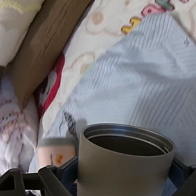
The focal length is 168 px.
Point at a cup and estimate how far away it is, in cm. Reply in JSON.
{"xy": [125, 163], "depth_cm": 9.6}
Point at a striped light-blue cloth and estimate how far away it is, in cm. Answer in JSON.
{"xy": [155, 91], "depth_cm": 18.0}
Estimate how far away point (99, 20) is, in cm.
27.9
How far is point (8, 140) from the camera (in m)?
0.354
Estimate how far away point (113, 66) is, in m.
0.222
